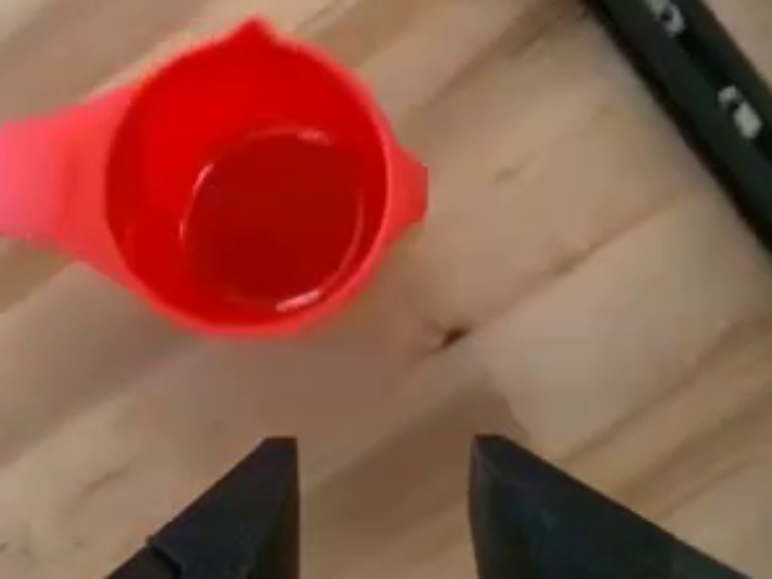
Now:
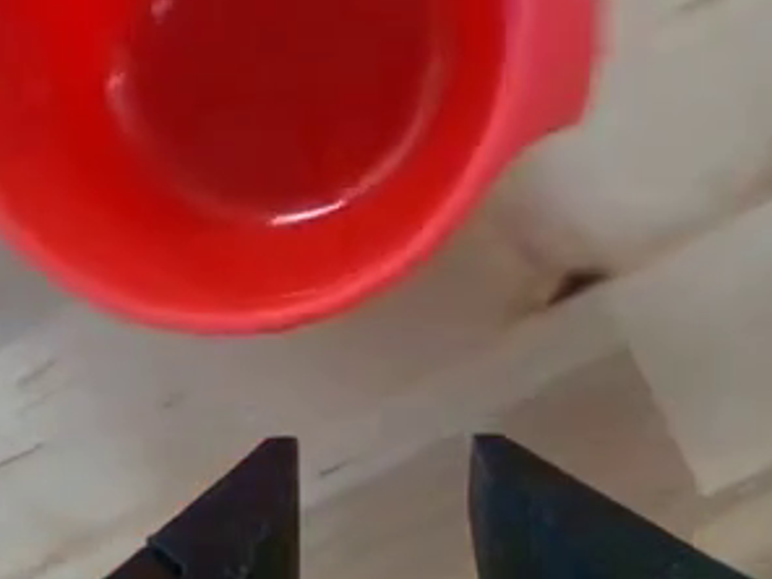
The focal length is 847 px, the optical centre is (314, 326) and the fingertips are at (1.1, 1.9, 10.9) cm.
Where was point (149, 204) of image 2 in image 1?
[205, 299]
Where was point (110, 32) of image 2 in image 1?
[183, 204]
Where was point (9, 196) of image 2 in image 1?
[143, 276]
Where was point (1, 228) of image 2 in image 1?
[140, 293]
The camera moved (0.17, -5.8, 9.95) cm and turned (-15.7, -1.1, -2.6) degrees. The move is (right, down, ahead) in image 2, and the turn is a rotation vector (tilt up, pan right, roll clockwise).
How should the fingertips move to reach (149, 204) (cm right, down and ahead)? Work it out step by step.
Same point in image 1: (205, 299)
Lens distortion: small
Without the rotation = (205, 299) rotated by (15.7, 1.1, 2.6) degrees = (224, 54)
Shift in y = 54 - 204 = -150 px
Pixels from centre = 54 - 326 = -272 px
Depth = (focal length * move down - pixels from centre * move ahead) / shift = (847 * (-5.8) - (-272) * 9.95) / (-150) = (-4912.6 - (-2706.4)) / (-150) = -2206.2 / (-150) = 14.7 cm
Right of the camera = (x - centre x) * depth / focal length = (149 - 314) * 14.7 / 847 = -2.9 cm
Down from the camera = (y - centre y) * depth / focal length = (204 - 326) * 14.7 / 847 = -2.1 cm
From the fingertips = (right, down, depth) - fingertips = (-2.9, -2.1, 14.7) - (1.1, 1.9, 10.9) = (-4.0, -4.0, 3.8) cm
Between the fingers? no
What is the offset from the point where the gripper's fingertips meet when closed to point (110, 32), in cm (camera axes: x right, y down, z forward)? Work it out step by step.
Same point in image 1: (183, 204)
Lens distortion: small
Without the rotation = (183, 204) rotated by (15.7, 1.1, 2.6) degrees = (201, -55)
Shift in x = 201 - 110 = 91 px
Pixels from centre = 201 - 314 = -113 px
Depth = (focal length * move right - pixels from centre * move ahead) / shift = (847 * 0.17 - (-113) * 9.95) / 91 = (143.99 - (-1124.35)) / 91 = 1268.34 / 91 = 13.9 cm
Right of the camera = (x - centre x) * depth / focal length = (110 - 314) * 13.9 / 847 = -3.3 cm
Down from the camera = (y - centre y) * depth / focal length = (32 - 326) * 13.9 / 847 = -4.8 cm
From the fingertips = (right, down, depth) - fingertips = (-3.3, -4.8, 13.9) - (1.1, 1.9, 10.9) = (-4.4, -6.7, 3.0) cm
Between the fingers? no
